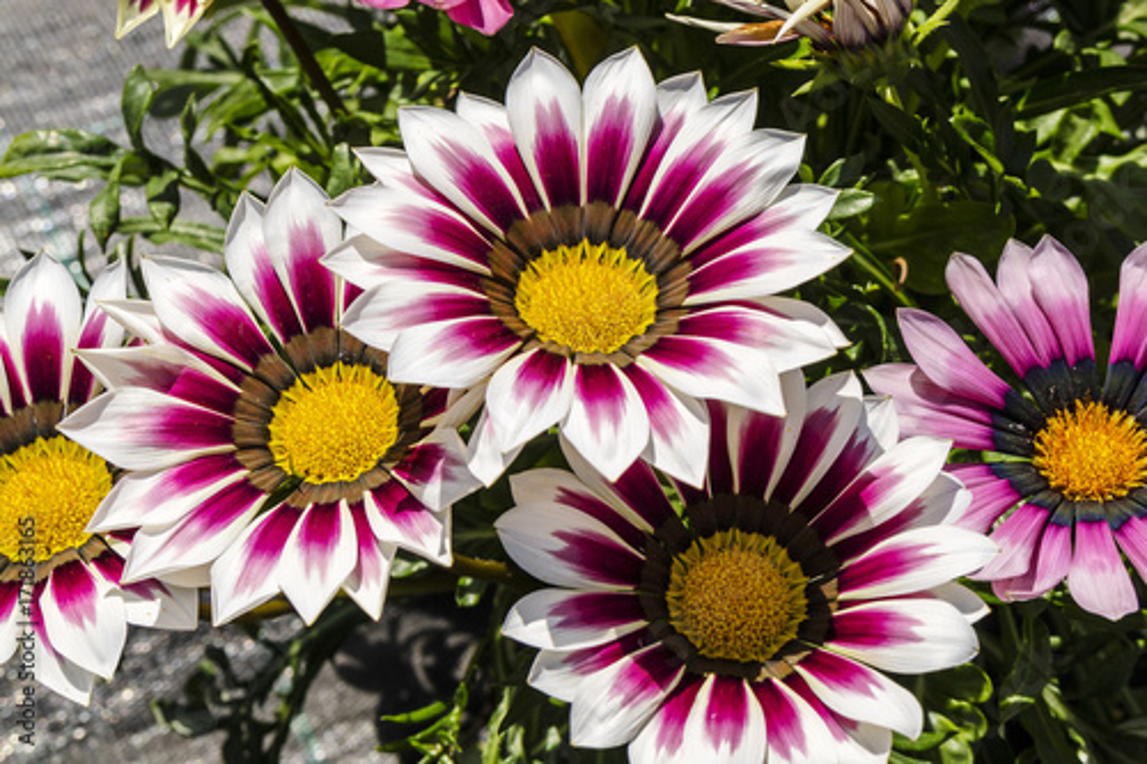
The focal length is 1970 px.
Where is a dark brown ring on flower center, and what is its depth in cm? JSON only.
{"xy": [574, 237], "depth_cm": 33.1}
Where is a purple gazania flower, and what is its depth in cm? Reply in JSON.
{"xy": [592, 260], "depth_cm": 33.0}
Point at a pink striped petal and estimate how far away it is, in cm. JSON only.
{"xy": [147, 430], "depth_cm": 30.9}
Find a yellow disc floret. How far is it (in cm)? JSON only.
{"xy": [586, 297], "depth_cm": 31.9}
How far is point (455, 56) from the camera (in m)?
0.427
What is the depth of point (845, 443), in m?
0.312
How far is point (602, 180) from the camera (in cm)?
32.3
